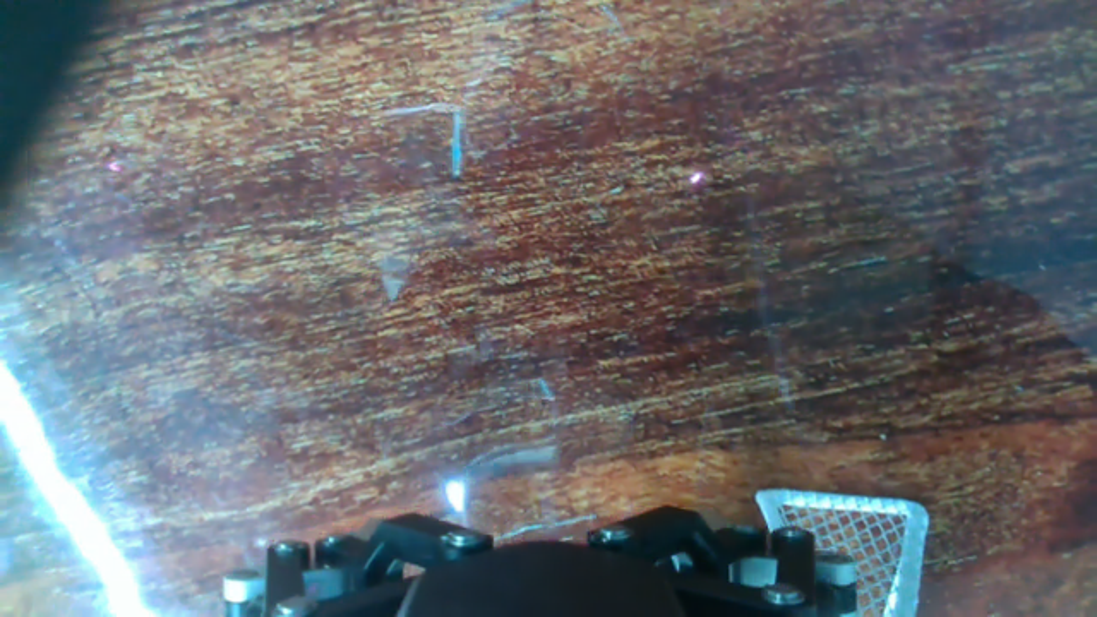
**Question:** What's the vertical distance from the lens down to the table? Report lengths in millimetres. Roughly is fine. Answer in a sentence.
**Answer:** The lens's height over the table is 221 mm.

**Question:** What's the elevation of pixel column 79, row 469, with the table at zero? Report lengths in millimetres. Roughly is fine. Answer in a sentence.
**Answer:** Pixel column 79, row 469 is 0 mm above the table.

